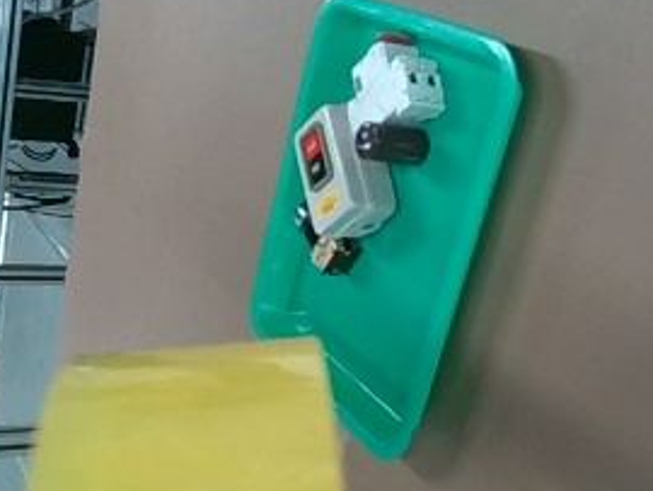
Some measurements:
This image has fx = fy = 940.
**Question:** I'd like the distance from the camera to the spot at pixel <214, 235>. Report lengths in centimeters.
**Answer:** 106.3 centimeters.

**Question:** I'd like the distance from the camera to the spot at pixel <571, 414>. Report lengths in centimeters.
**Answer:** 62.3 centimeters.

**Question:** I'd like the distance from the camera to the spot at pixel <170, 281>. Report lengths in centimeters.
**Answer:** 115.6 centimeters.

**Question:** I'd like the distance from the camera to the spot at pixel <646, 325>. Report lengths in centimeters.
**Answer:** 57.8 centimeters.

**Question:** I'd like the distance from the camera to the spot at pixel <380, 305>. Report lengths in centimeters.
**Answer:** 78.3 centimeters.

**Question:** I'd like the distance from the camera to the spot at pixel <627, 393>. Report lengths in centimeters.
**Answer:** 58.7 centimeters.

